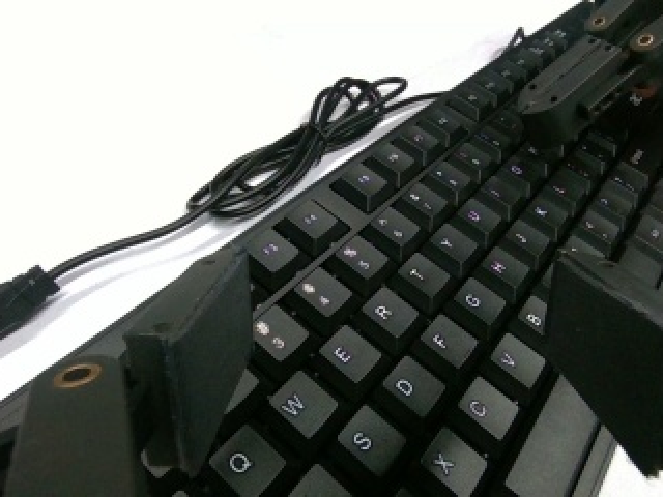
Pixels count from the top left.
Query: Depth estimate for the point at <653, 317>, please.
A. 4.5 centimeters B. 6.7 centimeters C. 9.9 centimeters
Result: B
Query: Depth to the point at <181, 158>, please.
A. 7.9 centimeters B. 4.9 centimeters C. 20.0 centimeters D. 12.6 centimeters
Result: C
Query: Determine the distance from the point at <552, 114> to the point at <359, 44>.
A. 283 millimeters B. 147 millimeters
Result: B
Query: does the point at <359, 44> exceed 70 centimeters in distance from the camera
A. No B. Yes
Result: A
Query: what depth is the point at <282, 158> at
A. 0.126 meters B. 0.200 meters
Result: B
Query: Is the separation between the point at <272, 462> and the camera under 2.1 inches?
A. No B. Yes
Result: A
